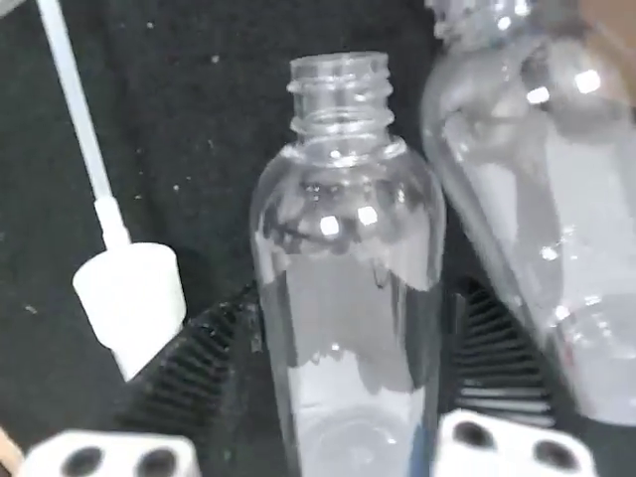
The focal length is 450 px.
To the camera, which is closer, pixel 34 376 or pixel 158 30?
pixel 158 30

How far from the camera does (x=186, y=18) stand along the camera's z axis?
0.100 meters

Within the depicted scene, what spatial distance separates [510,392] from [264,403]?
0.289ft

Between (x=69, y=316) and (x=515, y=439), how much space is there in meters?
0.117

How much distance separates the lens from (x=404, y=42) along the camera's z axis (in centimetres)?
10.6

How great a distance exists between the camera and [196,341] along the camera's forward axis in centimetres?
10.4

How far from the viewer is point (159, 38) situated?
10.2 cm

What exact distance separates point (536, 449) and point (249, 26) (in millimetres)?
100

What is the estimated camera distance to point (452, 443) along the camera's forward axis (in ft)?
0.241

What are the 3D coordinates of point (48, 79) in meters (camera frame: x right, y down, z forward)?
(-0.060, -0.036, 0.103)

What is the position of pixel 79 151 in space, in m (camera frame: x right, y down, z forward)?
(-0.057, -0.020, 0.111)

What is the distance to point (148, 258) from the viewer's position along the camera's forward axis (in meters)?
0.113

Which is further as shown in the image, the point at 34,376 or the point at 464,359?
the point at 34,376

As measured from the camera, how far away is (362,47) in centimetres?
10.6

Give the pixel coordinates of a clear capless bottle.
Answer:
[343,229]

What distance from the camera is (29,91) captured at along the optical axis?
0.104 m
